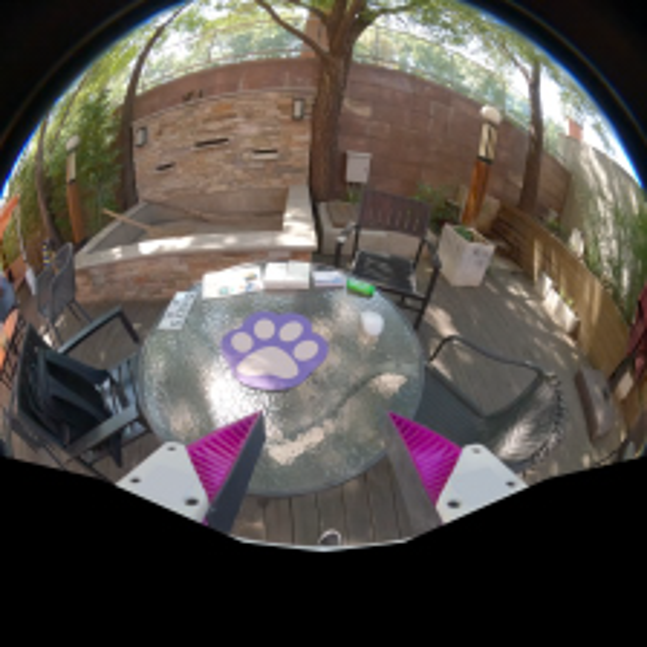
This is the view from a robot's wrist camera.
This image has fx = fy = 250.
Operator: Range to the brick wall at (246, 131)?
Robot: approx. 2.38 meters
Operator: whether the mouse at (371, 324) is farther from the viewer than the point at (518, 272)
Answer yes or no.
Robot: no
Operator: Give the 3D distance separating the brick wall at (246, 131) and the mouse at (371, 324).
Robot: approx. 3.16 meters
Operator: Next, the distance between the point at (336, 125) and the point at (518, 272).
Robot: approx. 3.29 meters
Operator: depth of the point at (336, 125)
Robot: approx. 2.43 meters
